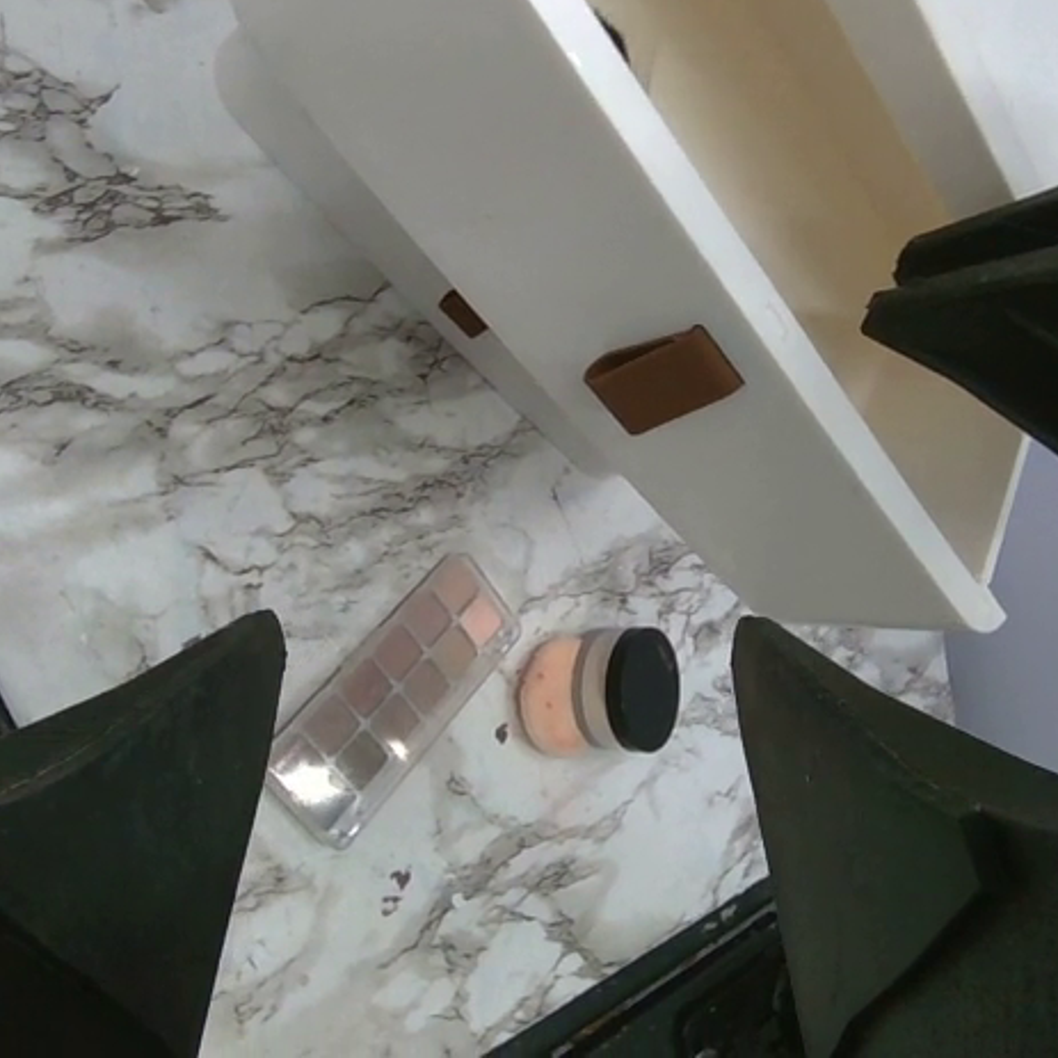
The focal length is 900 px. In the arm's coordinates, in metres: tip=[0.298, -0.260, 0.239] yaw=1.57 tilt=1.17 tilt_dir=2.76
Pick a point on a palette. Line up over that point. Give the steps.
Palette: pixel (353, 739)
Spot straight below the gripper: (110, 645)
Error right in the picture: about 0.092 m
Error up in the picture: about -0.037 m
Picture right, in the arm's axes = (cos(yaw), sin(yaw)) = (cos(1.57), sin(1.57)) = (0.001, 1.000)
Picture up, in the arm's axes = (-sin(yaw), cos(yaw)) = (-1.000, 0.001)
Move = error right * picture right + error up * picture up = 0.092 * (0.001, 1.000) + (-0.037) * (-1.000, 0.001) = (0.037, 0.092) m
Target = tip + move = (0.298, -0.260) + (0.037, 0.092) = (0.335, -0.168) m
Length of the move = sqrt(0.037^2 + 0.092^2) = 0.099 m
Already lined up (within 0.02 m)? 0.099 >= 0.02, so no
